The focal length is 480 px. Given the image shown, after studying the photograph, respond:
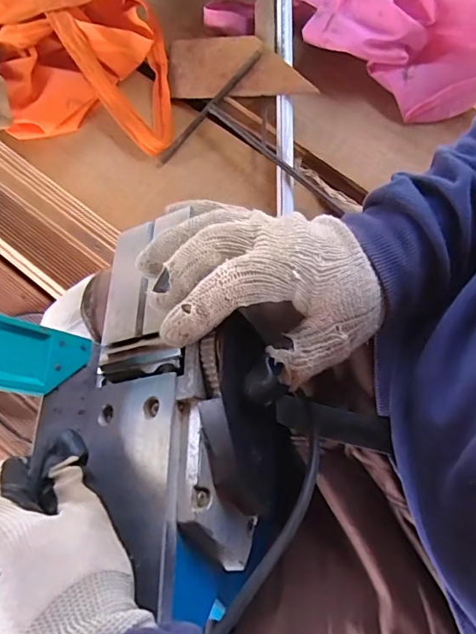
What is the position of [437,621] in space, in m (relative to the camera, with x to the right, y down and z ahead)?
(0.126, 0.189, 0.315)

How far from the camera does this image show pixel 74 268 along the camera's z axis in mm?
737

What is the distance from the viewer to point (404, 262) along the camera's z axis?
29.3 cm

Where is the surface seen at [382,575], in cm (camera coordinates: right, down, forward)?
(9.3, 16.4, 32.2)

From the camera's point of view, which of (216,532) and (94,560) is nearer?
(94,560)

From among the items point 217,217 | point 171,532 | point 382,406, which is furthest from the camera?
point 382,406

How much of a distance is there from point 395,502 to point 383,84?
49.2 centimetres

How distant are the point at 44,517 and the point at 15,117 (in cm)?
48.8

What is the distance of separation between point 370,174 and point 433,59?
176mm

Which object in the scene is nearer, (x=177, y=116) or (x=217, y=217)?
(x=217, y=217)

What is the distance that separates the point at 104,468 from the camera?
30.2 centimetres

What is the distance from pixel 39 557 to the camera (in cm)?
22.0

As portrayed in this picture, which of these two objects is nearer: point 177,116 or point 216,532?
point 216,532

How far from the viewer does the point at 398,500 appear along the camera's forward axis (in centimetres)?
33.5

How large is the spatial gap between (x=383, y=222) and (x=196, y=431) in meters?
0.176

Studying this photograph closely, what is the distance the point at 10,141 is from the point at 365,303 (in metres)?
0.513

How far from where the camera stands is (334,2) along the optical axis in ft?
1.877

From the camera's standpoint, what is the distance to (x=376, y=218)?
0.314 m

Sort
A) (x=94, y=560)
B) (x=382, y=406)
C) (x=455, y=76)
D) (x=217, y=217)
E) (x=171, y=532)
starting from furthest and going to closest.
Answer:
1. (x=455, y=76)
2. (x=382, y=406)
3. (x=217, y=217)
4. (x=171, y=532)
5. (x=94, y=560)

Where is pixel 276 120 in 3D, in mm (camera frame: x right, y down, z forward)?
(49, -250, 587)

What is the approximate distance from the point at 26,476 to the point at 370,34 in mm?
575

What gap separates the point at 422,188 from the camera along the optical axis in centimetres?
31.1

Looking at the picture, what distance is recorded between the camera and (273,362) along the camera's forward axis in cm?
28.2
